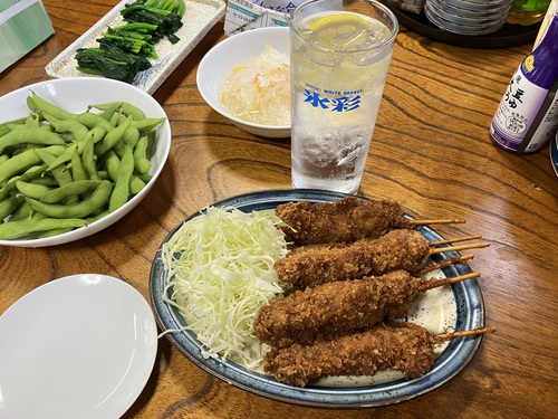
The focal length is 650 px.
Prompt: What's the depth of the green soybean pod at column 76, row 207 in this frame in centimeters? Number only.
Response: 52.5

Prompt: Tell me the distance from the camera to the small white dish at column 234, row 57. In centimeters, please. Number only.
Response: 66.2

Prompt: Of the grated white food and the fried food skewer at column 361, row 353, which is a longer way from the camera?
Response: grated white food

Prompt: how far is the blue ceramic plate at column 324, row 394 from the green soybean pod at column 76, row 207 in real life
In centimeters, please. Number only.
Response: 25.0

